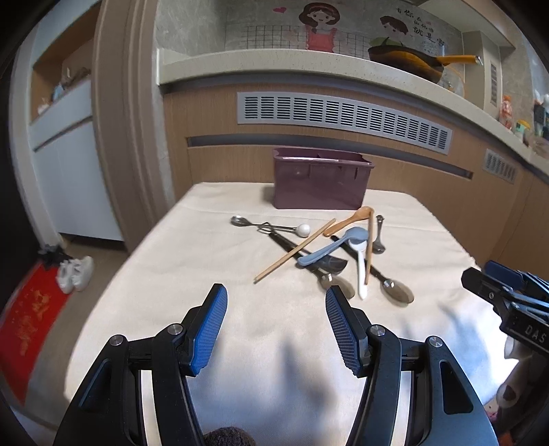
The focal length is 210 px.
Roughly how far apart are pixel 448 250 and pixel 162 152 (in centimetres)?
68.3

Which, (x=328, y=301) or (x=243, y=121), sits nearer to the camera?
(x=328, y=301)

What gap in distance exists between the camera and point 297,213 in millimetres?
390

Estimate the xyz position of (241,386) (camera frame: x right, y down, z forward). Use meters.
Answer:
(-0.029, 0.132, 0.144)

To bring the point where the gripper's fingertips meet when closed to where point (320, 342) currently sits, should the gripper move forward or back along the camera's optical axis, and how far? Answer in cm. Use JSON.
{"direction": "forward", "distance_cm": 5.3}

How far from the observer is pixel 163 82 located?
1.184 feet

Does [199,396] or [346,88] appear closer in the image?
[199,396]

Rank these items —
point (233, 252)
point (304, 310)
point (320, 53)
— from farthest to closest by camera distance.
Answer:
point (320, 53), point (233, 252), point (304, 310)

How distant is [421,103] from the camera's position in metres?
0.37

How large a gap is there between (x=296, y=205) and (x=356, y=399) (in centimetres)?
33.4

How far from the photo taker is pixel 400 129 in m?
0.42

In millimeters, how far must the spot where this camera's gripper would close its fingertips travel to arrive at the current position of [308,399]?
109

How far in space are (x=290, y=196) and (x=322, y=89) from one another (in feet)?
0.88

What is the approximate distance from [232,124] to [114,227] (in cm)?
90.0

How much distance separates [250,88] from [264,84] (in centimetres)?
3.3

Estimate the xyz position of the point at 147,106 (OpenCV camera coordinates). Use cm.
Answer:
(-28.2, -27.6, 34.1)

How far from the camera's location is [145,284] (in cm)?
22.8

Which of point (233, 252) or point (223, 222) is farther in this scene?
point (223, 222)

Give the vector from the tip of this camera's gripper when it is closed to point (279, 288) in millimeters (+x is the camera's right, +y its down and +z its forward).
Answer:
(5, 31, 112)

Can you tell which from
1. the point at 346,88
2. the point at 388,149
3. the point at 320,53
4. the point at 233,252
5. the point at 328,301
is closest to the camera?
the point at 328,301

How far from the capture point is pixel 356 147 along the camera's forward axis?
467 millimetres

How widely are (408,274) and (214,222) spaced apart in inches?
12.66

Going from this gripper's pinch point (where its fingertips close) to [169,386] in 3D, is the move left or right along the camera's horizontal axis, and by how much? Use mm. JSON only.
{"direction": "left", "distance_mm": 32}

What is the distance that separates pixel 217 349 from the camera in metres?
0.17

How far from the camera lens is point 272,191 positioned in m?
0.47

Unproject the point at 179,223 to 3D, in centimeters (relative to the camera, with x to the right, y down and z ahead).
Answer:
(-16.8, -1.4, 34.2)

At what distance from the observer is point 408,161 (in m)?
0.47
